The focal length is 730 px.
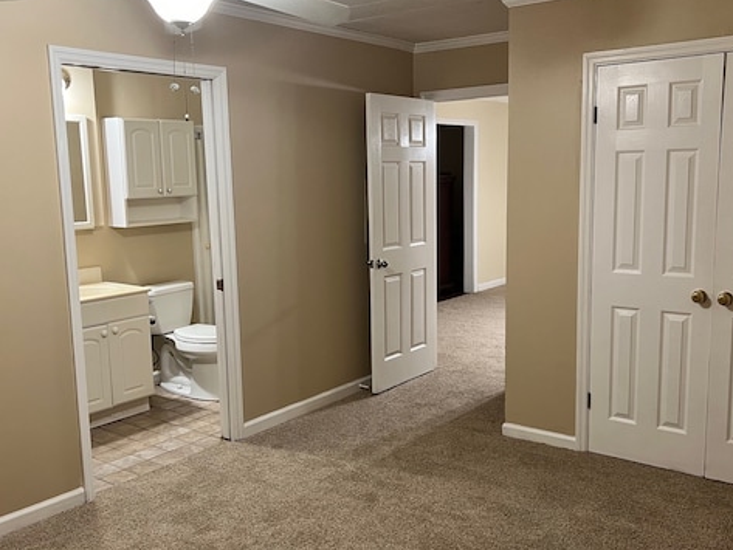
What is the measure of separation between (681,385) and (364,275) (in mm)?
2176

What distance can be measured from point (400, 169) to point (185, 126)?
1569 mm

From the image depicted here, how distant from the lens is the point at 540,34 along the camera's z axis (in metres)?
3.69

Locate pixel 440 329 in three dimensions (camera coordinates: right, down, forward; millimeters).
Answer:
(699, 511, 6870)

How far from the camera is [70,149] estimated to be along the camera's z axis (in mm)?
4656

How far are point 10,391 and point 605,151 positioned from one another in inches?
114

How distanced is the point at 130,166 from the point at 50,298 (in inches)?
72.3

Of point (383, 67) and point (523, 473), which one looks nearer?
point (523, 473)

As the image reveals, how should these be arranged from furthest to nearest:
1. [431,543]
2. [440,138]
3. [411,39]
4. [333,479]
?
[440,138] > [411,39] > [333,479] > [431,543]

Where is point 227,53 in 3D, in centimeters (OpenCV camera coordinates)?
(-73, -115, 384)

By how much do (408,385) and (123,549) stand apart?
8.17 feet

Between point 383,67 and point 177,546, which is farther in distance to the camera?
point 383,67

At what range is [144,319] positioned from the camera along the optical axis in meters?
4.57

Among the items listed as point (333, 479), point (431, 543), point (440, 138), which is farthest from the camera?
point (440, 138)

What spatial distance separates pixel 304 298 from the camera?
448cm

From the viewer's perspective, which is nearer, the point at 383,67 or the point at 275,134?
the point at 275,134

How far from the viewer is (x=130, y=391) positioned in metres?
4.49

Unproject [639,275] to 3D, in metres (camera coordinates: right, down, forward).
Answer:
(1.32, 0.00, 3.53)

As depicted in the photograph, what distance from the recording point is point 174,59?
358cm

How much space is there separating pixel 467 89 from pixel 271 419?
99.5 inches

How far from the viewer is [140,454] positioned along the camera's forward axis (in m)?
3.96

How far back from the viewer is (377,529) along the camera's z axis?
302 cm

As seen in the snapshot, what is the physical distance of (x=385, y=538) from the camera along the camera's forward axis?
295cm
